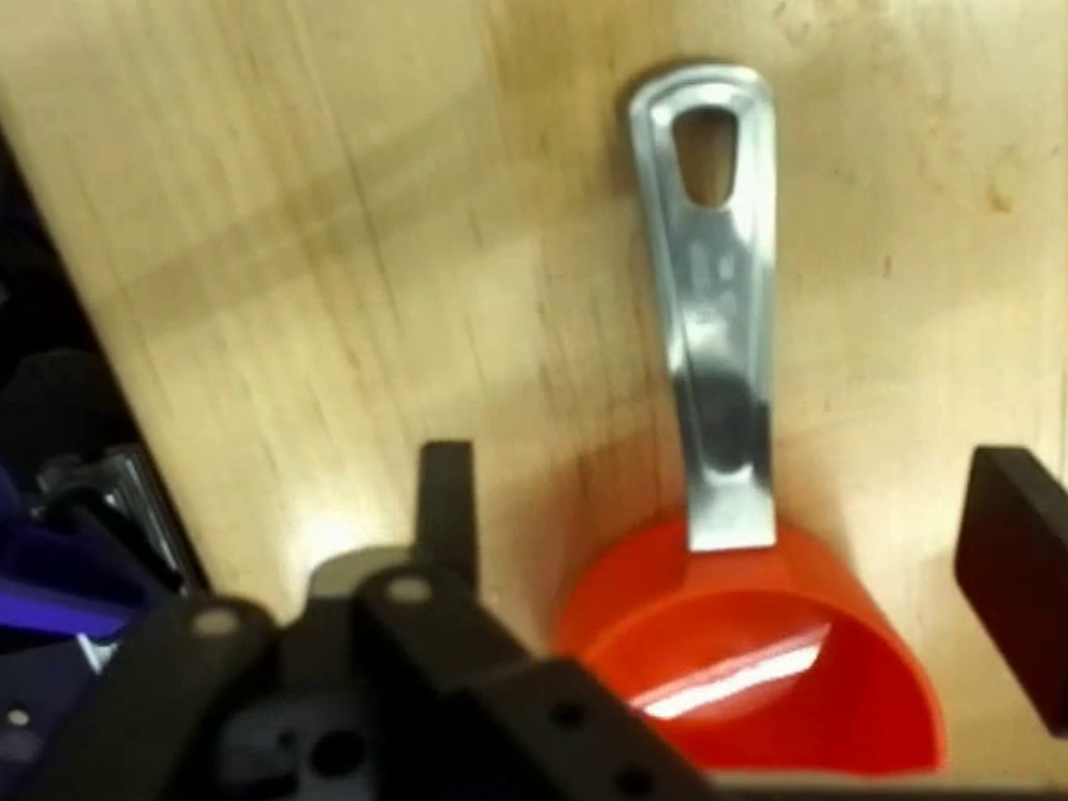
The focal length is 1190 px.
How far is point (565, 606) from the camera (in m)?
0.22
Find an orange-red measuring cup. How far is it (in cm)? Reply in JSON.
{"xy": [718, 621], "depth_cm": 21.1}
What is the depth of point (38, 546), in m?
0.27
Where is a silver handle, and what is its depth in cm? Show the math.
Pixel: (711, 239)
Edges: (697, 64), (728, 550)
Apparent span = √((728 − 697)² + (550 − 64)²) = 487 px
Real span ≈ 8.1 cm
Distance = focal length × real span / apparent span = 1190 × 8.1 / 487 = 19.8 cm
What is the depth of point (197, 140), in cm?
18.0
